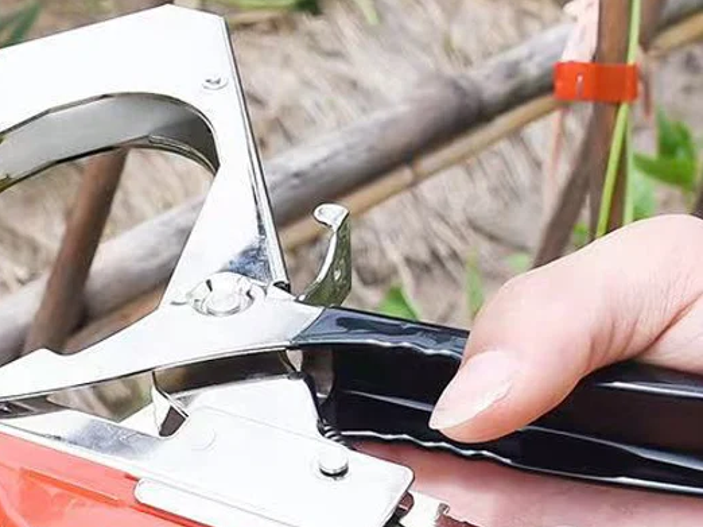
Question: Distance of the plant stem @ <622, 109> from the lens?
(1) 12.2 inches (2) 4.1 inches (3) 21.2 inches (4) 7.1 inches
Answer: 3

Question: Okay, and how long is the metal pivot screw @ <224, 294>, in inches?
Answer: 0.5 inches.

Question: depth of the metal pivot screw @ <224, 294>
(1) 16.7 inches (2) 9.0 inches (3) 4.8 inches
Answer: 1

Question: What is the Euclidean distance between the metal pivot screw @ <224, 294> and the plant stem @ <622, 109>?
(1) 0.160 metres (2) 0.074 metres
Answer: 1

